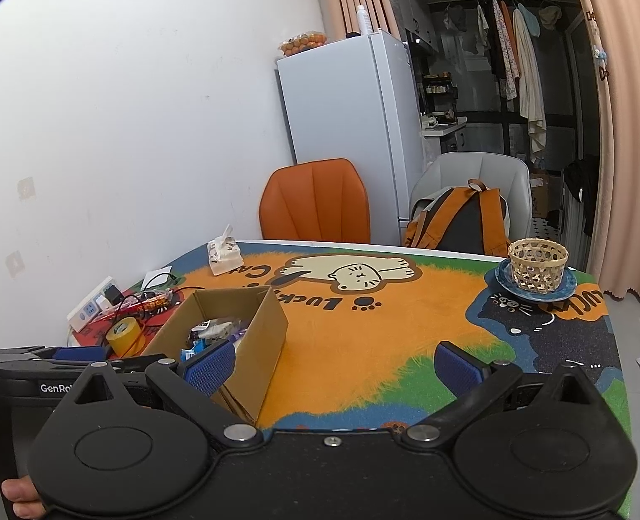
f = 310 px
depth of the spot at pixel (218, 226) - 1.17m.
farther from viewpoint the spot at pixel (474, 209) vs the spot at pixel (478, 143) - The spot at pixel (478, 143).
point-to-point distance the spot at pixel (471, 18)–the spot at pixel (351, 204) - 2.28m.
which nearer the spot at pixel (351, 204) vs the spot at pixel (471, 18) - The spot at pixel (351, 204).
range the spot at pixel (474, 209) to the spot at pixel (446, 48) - 2.82m.
